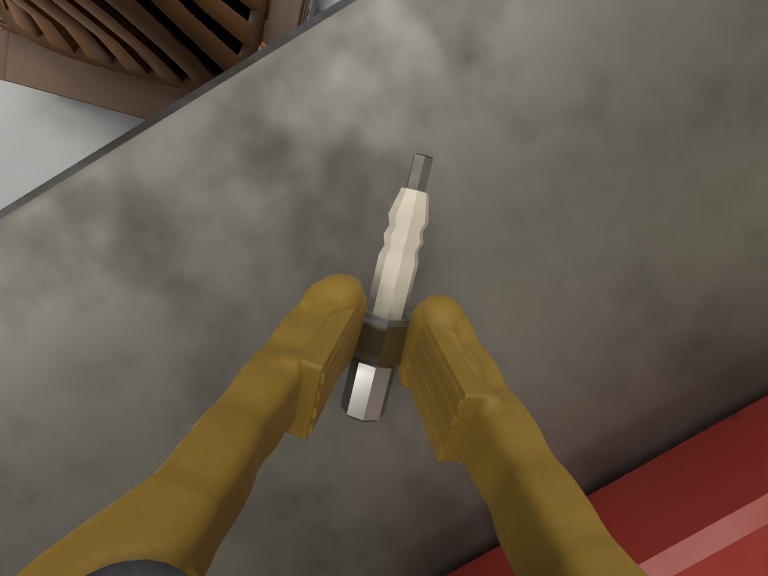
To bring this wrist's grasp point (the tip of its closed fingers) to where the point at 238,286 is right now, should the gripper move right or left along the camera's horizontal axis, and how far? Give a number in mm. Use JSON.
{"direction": "left", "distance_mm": 55}

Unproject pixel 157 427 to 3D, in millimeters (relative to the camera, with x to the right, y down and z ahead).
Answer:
(-91, 56, 180)

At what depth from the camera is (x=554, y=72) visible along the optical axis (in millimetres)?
165

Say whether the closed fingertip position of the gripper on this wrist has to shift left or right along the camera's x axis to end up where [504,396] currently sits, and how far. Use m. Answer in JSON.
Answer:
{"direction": "right", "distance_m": 0.028}

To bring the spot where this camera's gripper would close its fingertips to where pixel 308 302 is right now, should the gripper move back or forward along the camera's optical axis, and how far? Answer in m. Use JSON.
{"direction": "back", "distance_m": 0.019}

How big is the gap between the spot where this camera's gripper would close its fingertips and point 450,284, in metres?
0.05

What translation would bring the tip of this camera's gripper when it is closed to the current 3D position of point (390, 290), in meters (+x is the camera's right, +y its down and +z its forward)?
(0.002, -0.011, -0.008)

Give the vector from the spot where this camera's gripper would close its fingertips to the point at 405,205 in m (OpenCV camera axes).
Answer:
(0.007, -0.035, -0.011)

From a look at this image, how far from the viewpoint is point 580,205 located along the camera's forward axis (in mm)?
175

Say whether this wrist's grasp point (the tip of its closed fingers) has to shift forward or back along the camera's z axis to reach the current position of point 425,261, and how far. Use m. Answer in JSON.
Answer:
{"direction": "forward", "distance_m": 0.040}

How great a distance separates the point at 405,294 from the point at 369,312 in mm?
12

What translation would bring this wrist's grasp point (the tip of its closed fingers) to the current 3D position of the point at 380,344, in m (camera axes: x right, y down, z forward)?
(0.000, 0.004, -0.009)

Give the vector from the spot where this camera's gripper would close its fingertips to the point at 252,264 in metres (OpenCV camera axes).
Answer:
(-0.050, -0.021, 0.034)

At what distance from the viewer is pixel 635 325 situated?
0.19 meters

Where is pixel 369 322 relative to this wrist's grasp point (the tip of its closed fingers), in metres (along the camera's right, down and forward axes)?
(-0.004, -0.002, -0.008)

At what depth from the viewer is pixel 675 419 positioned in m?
0.20

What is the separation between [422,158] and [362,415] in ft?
0.25

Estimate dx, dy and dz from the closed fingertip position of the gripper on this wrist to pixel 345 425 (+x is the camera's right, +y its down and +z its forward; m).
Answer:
(-0.016, 0.046, 0.051)

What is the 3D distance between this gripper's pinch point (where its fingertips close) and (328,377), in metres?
0.04
